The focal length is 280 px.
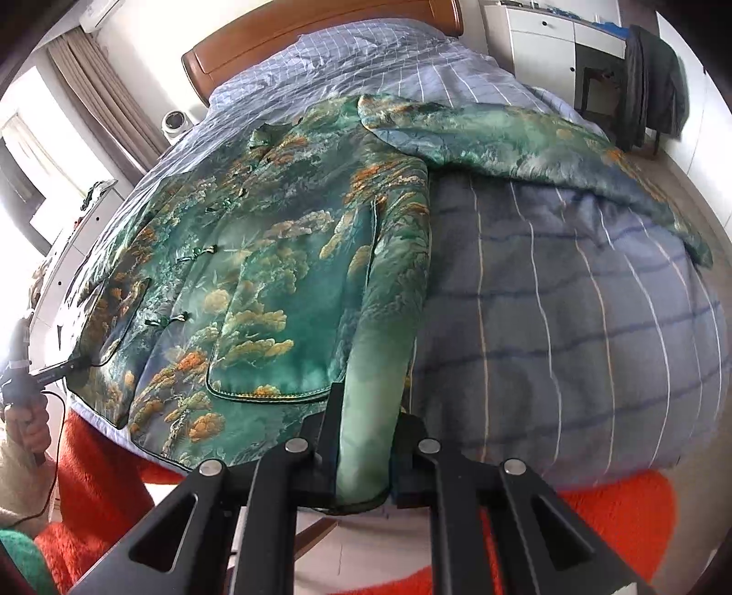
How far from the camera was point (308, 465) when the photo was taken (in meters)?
0.072

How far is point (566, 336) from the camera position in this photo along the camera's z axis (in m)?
0.147

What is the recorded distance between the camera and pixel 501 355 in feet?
0.521

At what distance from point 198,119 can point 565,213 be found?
8.707 feet

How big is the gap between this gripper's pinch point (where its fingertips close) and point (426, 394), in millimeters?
52

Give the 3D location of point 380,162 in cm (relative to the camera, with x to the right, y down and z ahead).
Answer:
(2.1, -16.2, 26.7)

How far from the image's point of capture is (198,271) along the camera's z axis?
27.8 cm

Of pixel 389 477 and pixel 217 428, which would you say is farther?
pixel 217 428

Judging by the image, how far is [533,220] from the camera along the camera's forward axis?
0.207m

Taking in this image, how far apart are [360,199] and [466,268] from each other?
0.368ft

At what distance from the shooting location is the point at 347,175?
278 millimetres

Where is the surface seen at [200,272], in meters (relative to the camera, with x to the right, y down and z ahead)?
(-0.178, -0.048, 0.276)

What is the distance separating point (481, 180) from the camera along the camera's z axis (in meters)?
0.254

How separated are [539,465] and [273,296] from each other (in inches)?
8.37

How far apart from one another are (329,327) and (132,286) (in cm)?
37.4

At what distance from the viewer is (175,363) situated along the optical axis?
8.23 inches

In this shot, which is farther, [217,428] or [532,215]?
[532,215]

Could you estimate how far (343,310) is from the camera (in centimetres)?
17.7

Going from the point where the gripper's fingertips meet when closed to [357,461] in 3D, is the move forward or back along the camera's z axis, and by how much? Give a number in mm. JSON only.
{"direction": "back", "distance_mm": 54}

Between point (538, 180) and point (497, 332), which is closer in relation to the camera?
point (497, 332)

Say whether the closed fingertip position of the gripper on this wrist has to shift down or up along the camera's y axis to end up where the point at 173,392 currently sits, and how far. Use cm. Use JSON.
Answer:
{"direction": "down", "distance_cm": 2.8}

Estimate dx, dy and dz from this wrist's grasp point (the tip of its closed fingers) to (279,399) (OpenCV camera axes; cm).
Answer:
(-5.0, 1.4, 3.0)

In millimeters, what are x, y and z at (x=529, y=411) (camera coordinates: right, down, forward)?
(97, 55, 135)

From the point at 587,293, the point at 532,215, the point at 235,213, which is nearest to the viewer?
the point at 587,293

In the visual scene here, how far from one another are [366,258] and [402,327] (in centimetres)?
8.9

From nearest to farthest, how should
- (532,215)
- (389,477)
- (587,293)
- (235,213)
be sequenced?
(389,477) < (587,293) < (532,215) < (235,213)

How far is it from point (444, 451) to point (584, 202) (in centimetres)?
26.6
